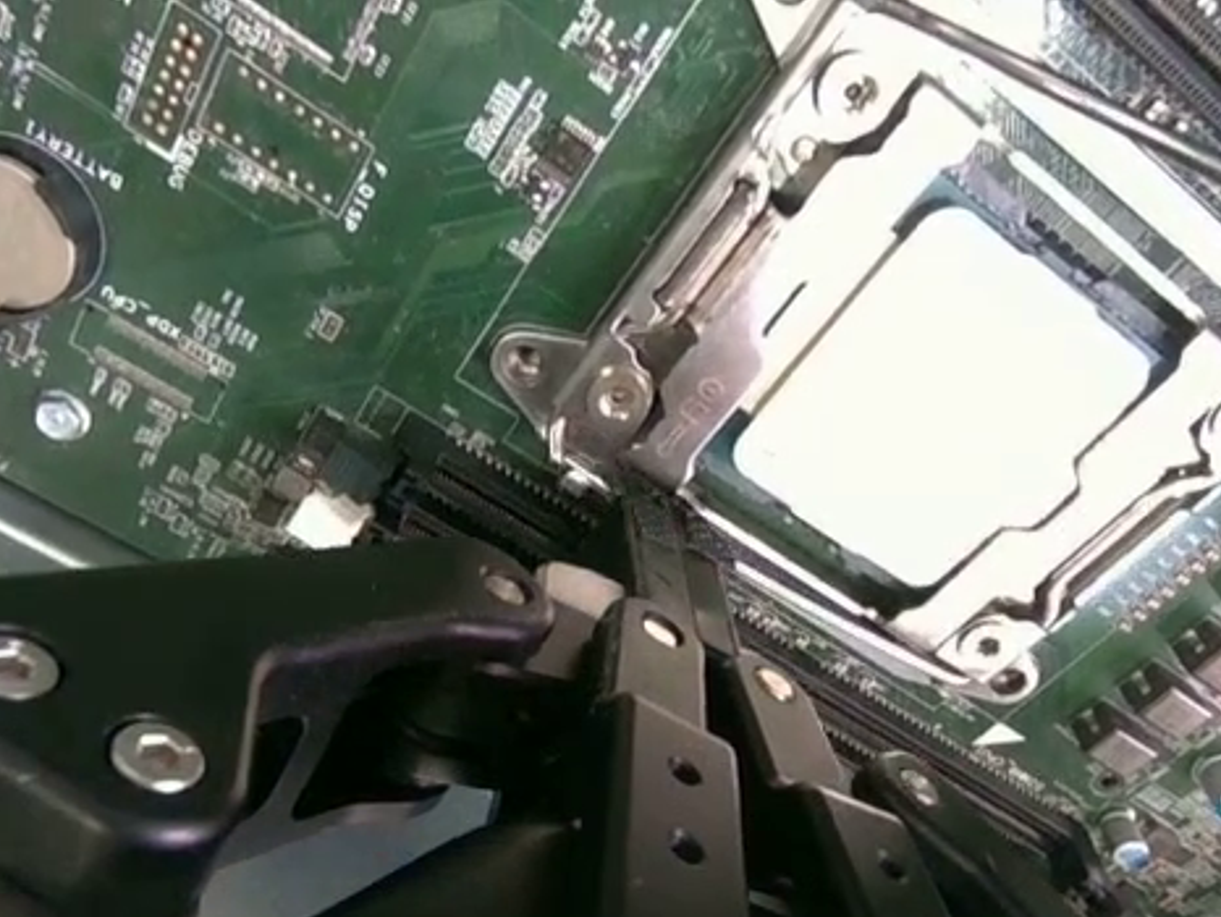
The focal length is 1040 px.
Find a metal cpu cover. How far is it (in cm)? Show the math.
Position in the image: (957, 423)
Endpoints: (770, 563), (1137, 149)
Size in the image = √((1137 − 770)² + (563 − 149)²) = 553 px
Actual size ≈ 6.9 cm
Distance = focal length × actual size / size in the image = 1040 × 6.9 / 553 = 13.0 cm
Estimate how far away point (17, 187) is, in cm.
12.8
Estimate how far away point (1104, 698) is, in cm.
17.1
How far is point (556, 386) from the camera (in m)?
0.144
